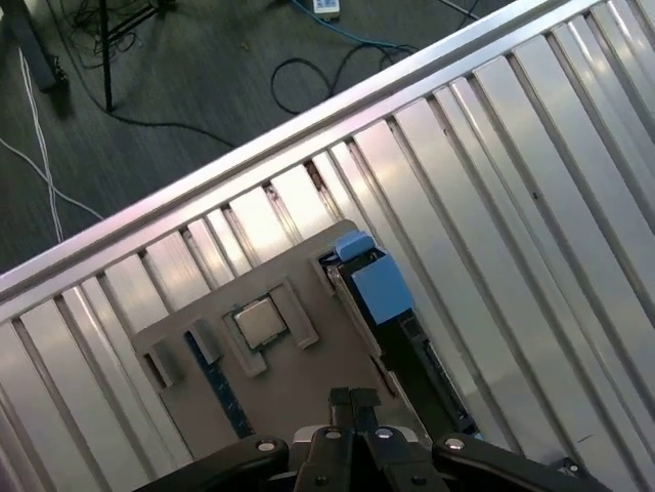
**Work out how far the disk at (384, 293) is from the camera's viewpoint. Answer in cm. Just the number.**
18.5

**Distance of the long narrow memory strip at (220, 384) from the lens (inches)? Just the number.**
12.5

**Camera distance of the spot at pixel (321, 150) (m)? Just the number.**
0.347

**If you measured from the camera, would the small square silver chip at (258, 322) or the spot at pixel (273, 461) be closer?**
spot at pixel (273, 461)

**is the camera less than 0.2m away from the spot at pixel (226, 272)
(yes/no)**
no

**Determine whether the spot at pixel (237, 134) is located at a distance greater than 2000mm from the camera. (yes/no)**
no

